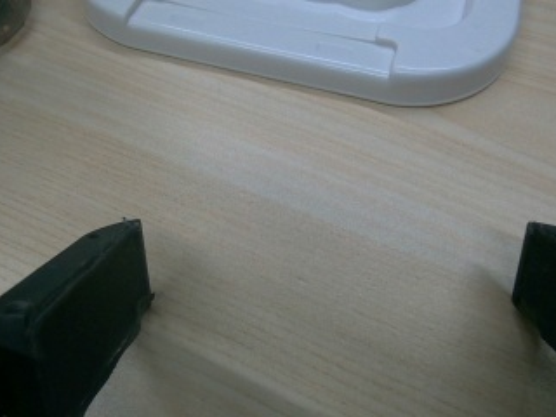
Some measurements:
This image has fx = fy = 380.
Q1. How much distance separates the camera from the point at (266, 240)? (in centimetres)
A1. The depth is 10.5 centimetres.

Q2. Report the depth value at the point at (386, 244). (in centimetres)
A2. Estimated at 10.2 centimetres.

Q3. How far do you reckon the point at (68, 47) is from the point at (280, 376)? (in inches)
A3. It's about 5.5 inches.

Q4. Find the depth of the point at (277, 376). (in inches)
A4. I'd estimate 3.5 inches.

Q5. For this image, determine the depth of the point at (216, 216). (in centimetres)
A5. It's roughly 10.9 centimetres from the lens.

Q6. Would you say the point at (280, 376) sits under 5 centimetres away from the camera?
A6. no

